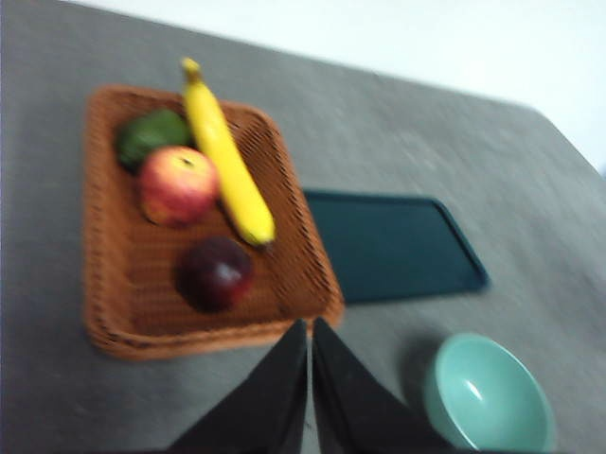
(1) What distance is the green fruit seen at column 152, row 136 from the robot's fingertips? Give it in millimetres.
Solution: ~343 mm
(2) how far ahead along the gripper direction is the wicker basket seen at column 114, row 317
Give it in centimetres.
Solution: ~15.0 cm
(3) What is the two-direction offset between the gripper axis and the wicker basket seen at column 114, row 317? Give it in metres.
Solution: left: 0.135 m, down: 0.090 m
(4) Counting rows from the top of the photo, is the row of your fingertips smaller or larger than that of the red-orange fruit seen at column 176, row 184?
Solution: larger
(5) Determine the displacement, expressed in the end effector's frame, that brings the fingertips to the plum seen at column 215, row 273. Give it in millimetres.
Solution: left: 75 mm, down: 81 mm, forward: 198 mm
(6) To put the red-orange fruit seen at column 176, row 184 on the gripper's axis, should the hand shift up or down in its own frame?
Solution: down
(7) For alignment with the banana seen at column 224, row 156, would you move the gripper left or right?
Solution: left
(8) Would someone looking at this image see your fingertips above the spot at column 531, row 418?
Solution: yes
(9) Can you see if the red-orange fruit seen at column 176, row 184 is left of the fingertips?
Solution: yes
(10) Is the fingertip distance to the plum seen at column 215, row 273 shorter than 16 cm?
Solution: no
